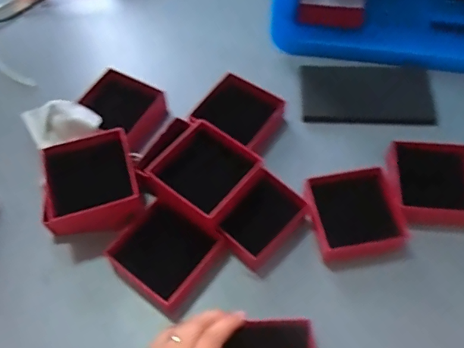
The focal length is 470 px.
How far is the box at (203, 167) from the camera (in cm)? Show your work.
Edge pixels: (145, 169), (218, 223)
Real span ~ 9.4 cm
Span in the image = sqrt((218 - 145)**2 + (223 - 169)**2) = 91 px
Distance from the camera = focal length * real span / span in the image = 470 * 9.4 / 91 = 48.5 cm
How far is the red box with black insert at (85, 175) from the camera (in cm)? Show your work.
Edge pixels: (100, 131), (100, 230)
Real span ~ 10.5 cm
Span in the image = 230 - 131 = 99 px
Distance from the camera = focal length * real span / span in the image = 470 * 10.5 / 99 = 49.8 cm
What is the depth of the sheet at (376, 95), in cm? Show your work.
Edge pixels: (301, 94), (432, 96)
Real span ~ 16.5 cm
Span in the image = sqrt((432 - 301)**2 + (96 - 94)**2) = 131 px
Distance from the camera = focal length * real span / span in the image = 470 * 16.5 / 131 = 59.2 cm
